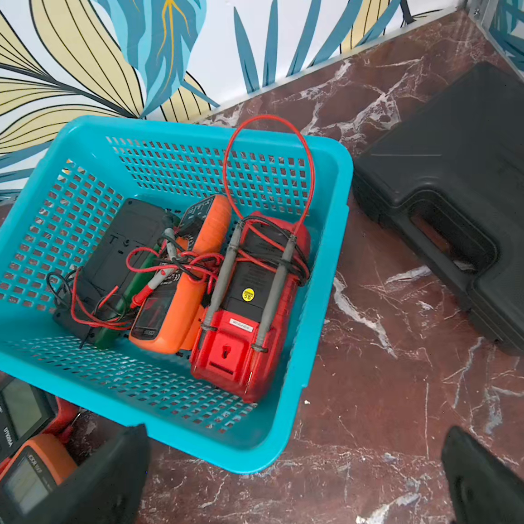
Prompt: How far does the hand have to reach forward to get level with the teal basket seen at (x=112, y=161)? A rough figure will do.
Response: Roughly 14 in ahead of the tips.

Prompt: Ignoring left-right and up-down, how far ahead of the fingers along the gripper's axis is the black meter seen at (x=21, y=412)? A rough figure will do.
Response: Close to 7 in.

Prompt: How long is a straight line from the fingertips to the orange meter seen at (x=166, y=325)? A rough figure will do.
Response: 9 in, roughly.

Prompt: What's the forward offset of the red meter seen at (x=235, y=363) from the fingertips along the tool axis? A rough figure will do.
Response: 6 in forward.

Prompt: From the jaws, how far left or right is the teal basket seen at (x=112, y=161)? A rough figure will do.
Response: Around 9 in left.

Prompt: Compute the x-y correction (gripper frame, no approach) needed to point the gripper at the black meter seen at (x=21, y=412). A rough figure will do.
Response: To center the black meter seen at (x=21, y=412) on the tool axis, the gripper moves 12 in left and 8 in down.

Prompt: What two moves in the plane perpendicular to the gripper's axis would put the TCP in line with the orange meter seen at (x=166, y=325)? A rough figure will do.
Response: The gripper should go 5 in left and 3 in down.

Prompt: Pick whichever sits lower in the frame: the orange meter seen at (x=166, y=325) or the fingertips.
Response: The fingertips are lower in the frame.

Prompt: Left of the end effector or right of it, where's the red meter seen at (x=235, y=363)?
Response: The red meter seen at (x=235, y=363)? left.

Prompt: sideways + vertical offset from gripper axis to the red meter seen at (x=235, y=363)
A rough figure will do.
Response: To line the gripper up with the red meter seen at (x=235, y=363) in its own frame, it should move 2 in left and 4 in down.

